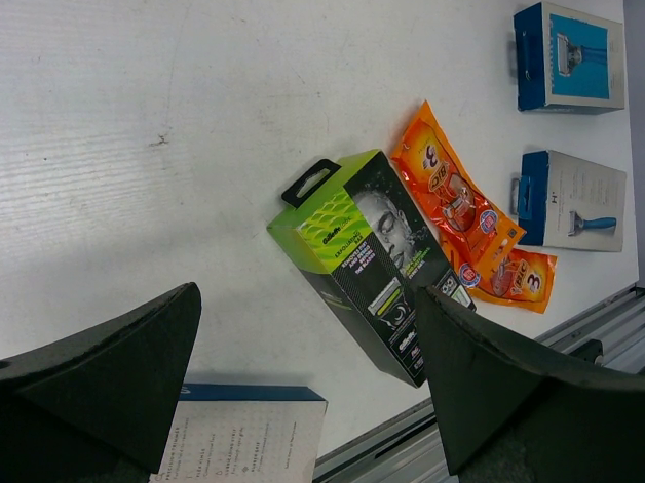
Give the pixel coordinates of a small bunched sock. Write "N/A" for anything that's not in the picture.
N/A
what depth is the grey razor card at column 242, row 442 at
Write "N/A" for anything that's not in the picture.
28.3 centimetres.
